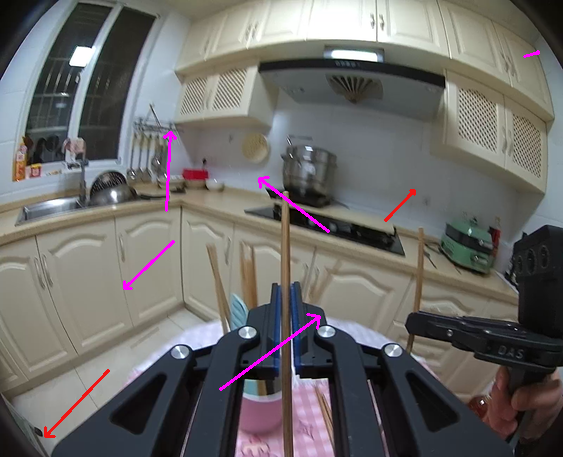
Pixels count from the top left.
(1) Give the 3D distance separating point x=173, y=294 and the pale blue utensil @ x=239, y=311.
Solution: 1279mm
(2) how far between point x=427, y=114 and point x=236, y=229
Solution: 1225mm
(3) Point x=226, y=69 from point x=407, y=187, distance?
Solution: 1437mm
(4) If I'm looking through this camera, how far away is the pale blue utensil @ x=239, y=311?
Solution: 226mm
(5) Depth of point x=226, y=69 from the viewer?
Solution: 1137mm
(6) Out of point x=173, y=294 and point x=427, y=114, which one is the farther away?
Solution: Point x=173, y=294
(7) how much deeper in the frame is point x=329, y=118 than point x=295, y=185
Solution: 171mm
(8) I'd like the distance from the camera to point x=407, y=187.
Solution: 1136mm
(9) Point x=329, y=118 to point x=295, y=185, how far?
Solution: 583mm
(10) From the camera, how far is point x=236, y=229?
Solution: 1014mm
